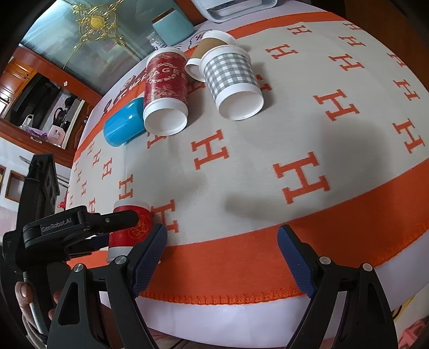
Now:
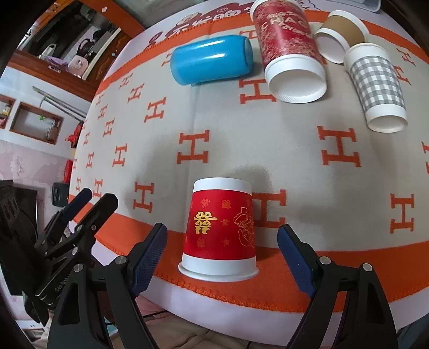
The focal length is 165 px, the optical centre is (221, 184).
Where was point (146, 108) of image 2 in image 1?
[103, 168]
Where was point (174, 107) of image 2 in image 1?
[116, 163]
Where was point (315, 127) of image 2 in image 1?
[189, 144]
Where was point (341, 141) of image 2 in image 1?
[209, 145]
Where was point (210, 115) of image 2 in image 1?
[133, 163]
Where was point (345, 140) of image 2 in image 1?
[212, 142]
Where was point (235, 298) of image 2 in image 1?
[165, 295]
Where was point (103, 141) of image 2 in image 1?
[81, 200]
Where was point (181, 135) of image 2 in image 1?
[120, 182]
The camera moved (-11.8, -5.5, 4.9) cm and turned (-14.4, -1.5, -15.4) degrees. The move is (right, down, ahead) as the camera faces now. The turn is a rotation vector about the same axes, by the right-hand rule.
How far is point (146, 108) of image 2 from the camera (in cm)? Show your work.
Same point in image 1: (103, 168)
Lens distortion: too large to triangulate
Depth by eye ≈ 26.3 cm
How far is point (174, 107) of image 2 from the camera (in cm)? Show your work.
Same point in image 1: (116, 163)
Lens distortion: too large to triangulate
Depth by eye ≈ 23.2 cm
